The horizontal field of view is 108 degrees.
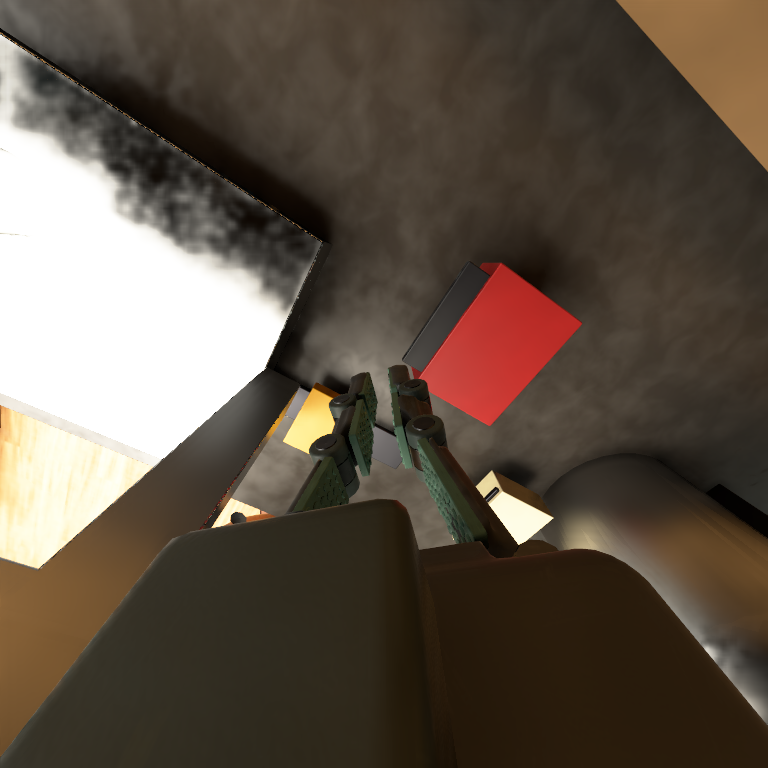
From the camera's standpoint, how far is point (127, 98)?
0.984ft

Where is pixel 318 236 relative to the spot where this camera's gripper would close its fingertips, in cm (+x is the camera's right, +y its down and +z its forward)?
(-7.8, -18.6, 15.9)

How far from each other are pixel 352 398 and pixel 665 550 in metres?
0.47

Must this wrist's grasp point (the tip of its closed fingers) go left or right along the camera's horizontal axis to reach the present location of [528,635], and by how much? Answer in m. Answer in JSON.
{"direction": "right", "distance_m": 0.019}

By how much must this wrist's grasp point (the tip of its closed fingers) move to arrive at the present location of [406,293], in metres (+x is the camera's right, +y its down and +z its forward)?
(0.032, -0.134, 0.209)

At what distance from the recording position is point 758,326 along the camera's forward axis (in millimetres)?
397

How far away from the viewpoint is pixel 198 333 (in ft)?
1.13

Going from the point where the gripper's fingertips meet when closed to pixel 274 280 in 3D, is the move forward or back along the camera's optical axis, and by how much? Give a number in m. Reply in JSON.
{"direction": "forward", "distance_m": 0.146}

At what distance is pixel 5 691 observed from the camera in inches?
3.83

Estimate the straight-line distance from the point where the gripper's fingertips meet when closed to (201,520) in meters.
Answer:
0.14

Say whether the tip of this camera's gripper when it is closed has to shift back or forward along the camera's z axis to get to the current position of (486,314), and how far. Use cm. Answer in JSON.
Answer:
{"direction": "forward", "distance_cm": 13.2}

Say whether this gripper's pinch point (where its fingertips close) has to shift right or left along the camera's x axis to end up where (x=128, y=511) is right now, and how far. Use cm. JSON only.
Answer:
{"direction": "left", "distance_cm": 14.5}

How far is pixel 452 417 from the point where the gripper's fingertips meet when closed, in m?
0.32

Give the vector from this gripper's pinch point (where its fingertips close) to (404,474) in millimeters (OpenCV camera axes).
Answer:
(39, 159, 339)

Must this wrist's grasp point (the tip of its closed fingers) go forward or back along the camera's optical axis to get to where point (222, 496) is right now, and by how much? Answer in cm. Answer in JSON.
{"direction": "forward", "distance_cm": 2.2}

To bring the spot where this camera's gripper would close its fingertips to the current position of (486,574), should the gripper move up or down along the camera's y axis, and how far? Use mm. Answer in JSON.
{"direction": "down", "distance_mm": 20}

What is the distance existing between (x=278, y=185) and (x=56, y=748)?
42.2 cm

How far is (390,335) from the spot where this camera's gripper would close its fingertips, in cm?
24.7

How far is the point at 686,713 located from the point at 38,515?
3.09 m

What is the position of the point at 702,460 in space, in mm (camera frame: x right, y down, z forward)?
(573, 138, 495)
